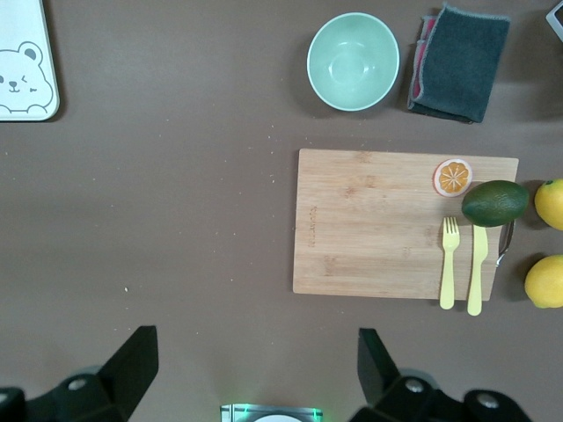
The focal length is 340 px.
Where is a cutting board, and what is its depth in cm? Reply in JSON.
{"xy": [370, 214], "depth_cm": 53.0}
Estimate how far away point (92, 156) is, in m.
0.536
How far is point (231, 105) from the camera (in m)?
0.510
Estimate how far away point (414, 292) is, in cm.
56.1
